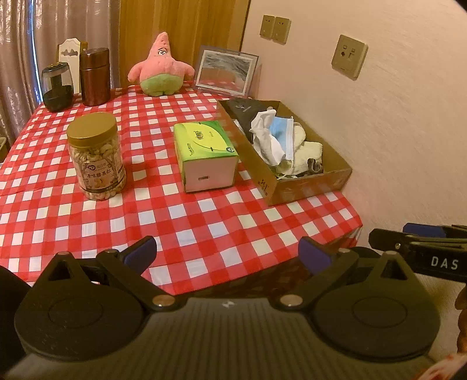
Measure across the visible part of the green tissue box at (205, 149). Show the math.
Physical size ≈ 14.0 cm
Endpoints: (202, 121), (211, 189)
Apparent size = √((211 - 202)² + (189 - 121)²) = 69 px
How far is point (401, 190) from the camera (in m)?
0.322
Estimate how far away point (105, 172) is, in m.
0.333
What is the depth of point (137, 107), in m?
0.630
